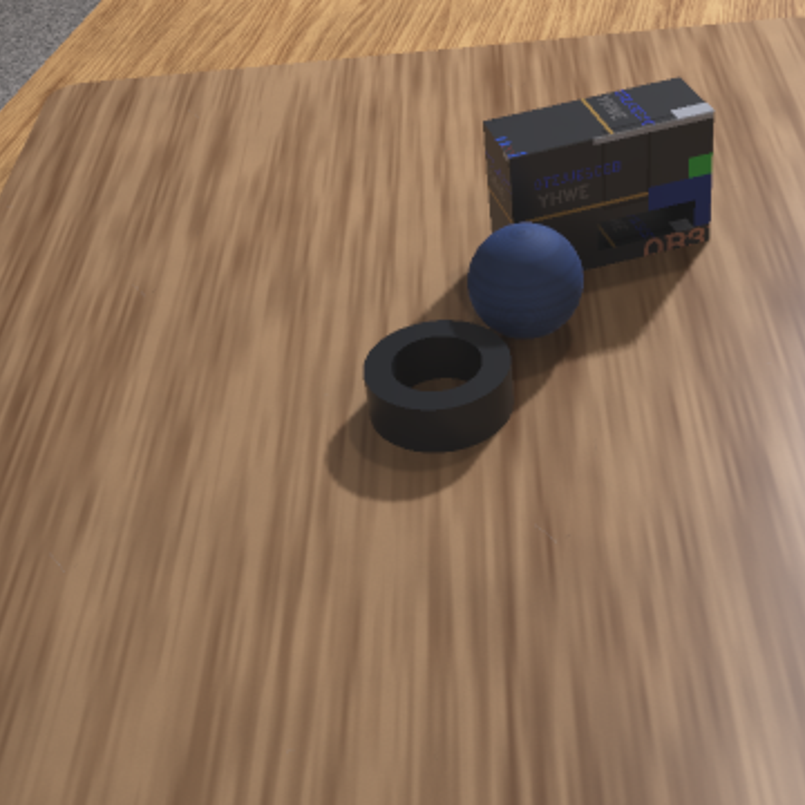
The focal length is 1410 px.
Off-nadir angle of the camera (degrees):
52
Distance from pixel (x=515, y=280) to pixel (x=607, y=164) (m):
0.069
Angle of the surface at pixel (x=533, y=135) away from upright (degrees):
90
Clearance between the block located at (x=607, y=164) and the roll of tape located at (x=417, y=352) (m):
0.052
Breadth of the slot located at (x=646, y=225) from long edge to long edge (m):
0.013
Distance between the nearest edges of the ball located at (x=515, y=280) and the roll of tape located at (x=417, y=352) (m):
0.007
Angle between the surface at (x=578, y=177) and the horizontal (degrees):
90
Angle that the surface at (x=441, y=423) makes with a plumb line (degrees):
0
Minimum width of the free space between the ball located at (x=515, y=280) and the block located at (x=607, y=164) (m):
0.007
